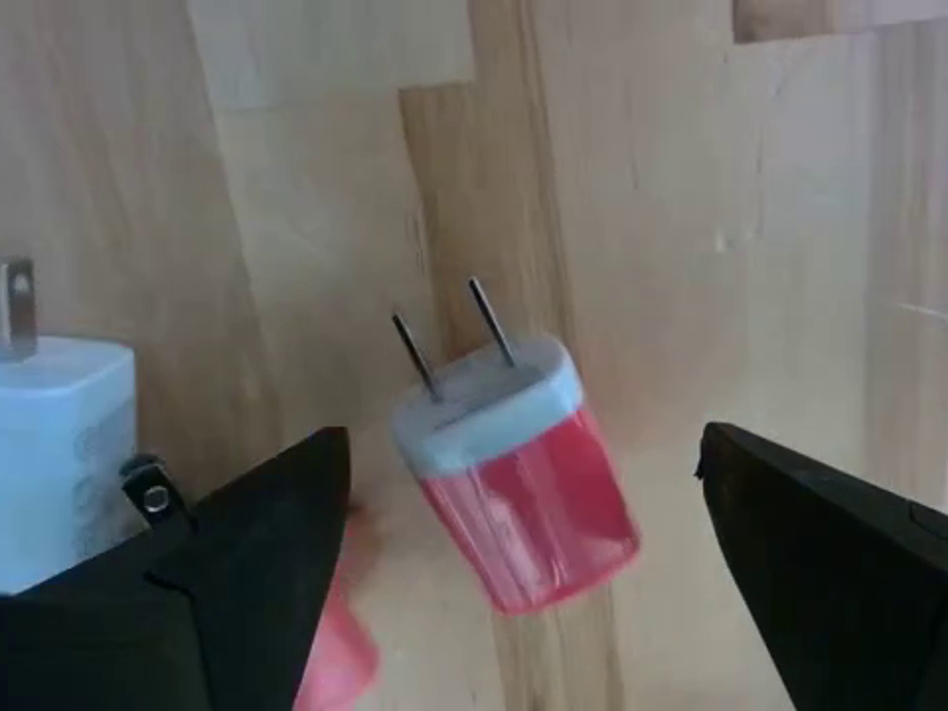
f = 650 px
* **required gripper move to reach the red charger plug located at 496,435:** 0.8 cm left / 1.3 cm up / 1.4 cm back
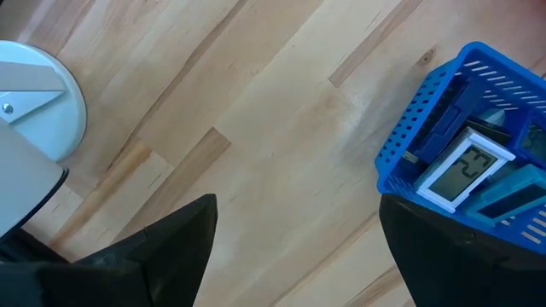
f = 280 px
* **required gripper move to reach the blue basket located at 514,88:** 15.7 cm right / 3.5 cm up / 9.9 cm forward
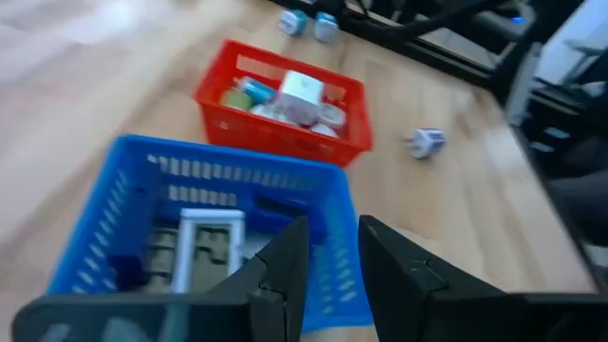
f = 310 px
* **required gripper move to reach the red basket located at 237,129:** 6.8 cm left / 0.3 cm up / 15.7 cm forward
